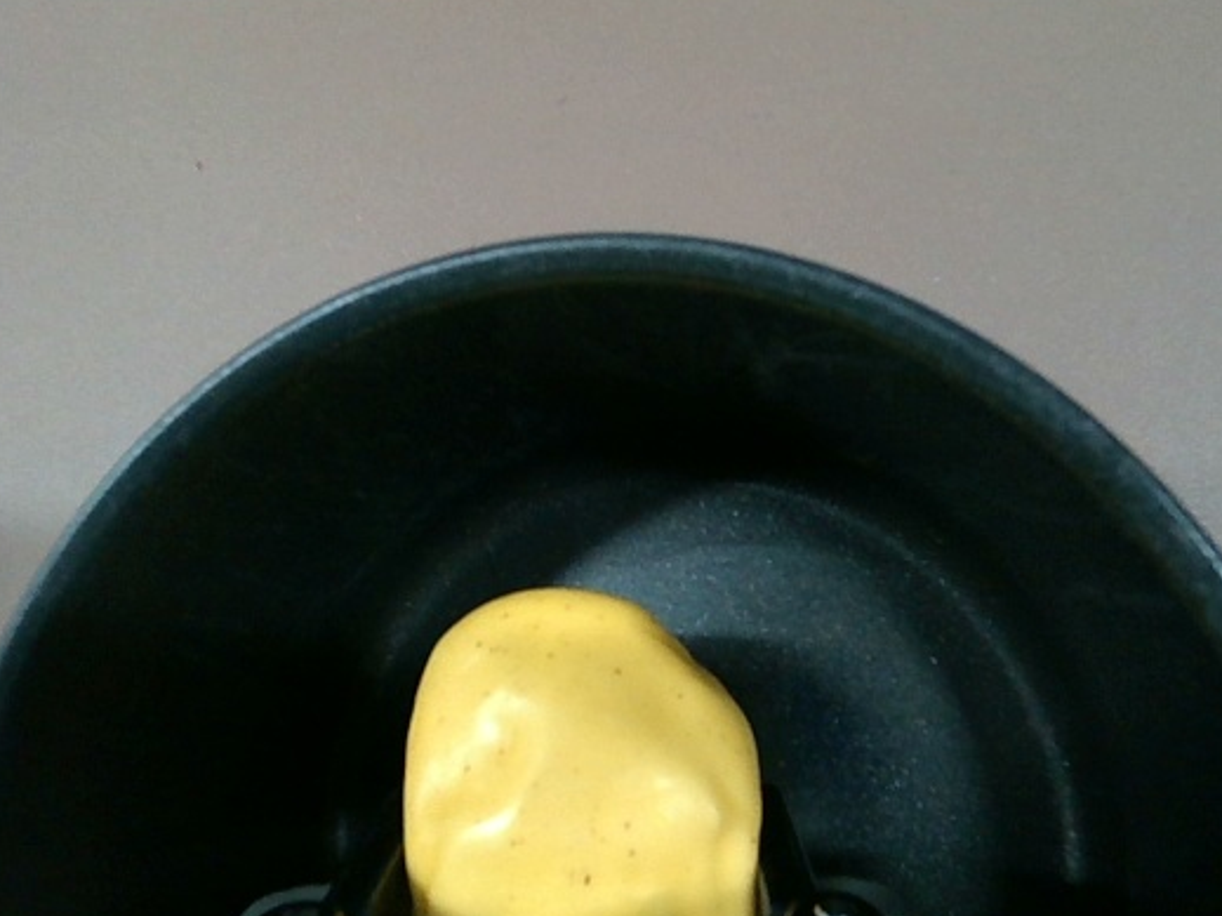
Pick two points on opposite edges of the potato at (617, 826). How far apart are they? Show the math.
Actual size ~ 5.2 cm
Edge pixels: (405, 824), (758, 828)
Size in pixels = sqrt((758 - 405)**2 + (828 - 824)**2) = 353 px
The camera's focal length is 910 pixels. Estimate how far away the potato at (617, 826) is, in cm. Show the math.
Distance from the camera = focal length * actual size / size in pixels = 910 * 5.2 / 353 = 13.4 cm
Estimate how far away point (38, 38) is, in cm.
27.2
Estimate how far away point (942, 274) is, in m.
0.192
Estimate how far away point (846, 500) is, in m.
0.178
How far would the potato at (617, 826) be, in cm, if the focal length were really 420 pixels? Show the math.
Distance from the camera = focal length * actual size / size in pixels = 420 * 5.2 / 353 = 6.2 cm
